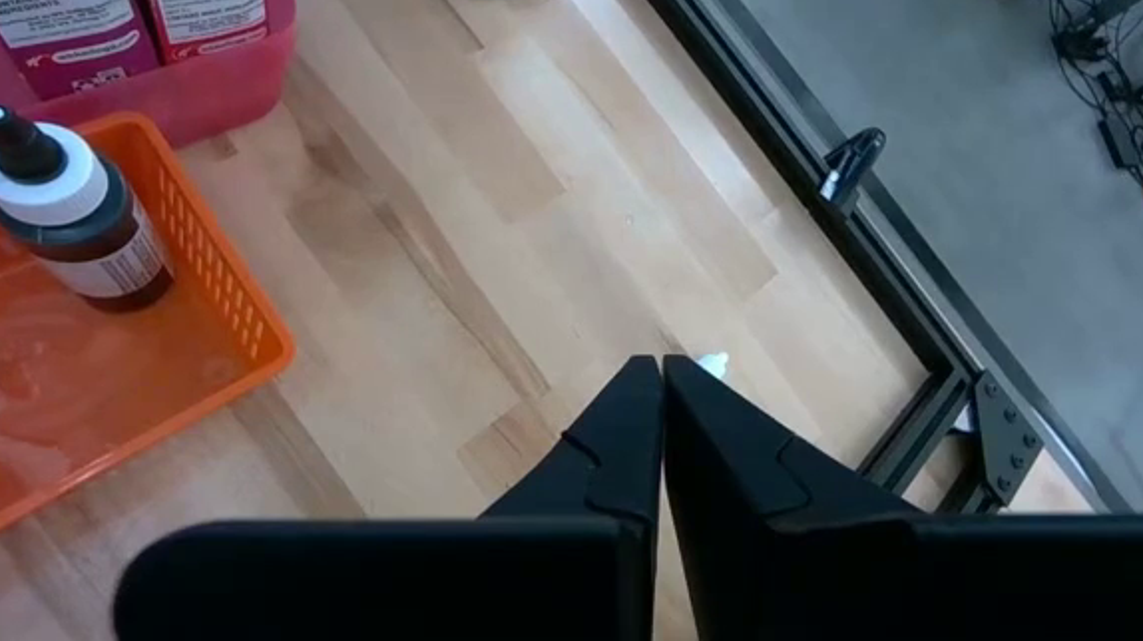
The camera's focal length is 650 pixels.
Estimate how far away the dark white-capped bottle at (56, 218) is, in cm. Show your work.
Actual size ≈ 3.5 cm
Edge pixels: (29, 249), (108, 163)
Size in pixels = √((108 − 29)² + (249 − 163)²) = 117 px
Distance = focal length × actual size ÷ size in pixels = 650 × 3.5 ÷ 117 = 19.4 cm
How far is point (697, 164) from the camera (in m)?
0.406
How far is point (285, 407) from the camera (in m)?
0.276
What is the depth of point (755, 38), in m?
1.772
